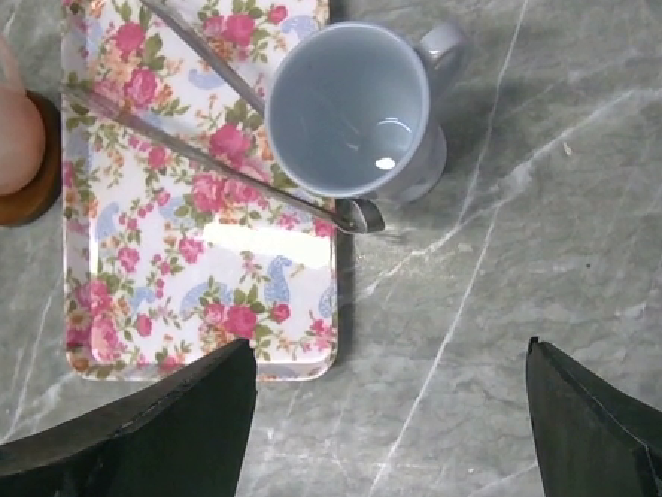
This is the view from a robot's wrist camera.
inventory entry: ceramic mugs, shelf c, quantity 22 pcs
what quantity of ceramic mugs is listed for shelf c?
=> 22 pcs
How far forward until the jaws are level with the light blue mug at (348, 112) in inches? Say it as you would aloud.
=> Eight inches
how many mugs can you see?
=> just one
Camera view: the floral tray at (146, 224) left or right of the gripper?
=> Left
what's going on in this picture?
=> a robot gripper is over a grey marbled surface with a flower-patterned tray, a pale blue-grey mug, two long metal utensils and part of a pinkish object on a brown base.
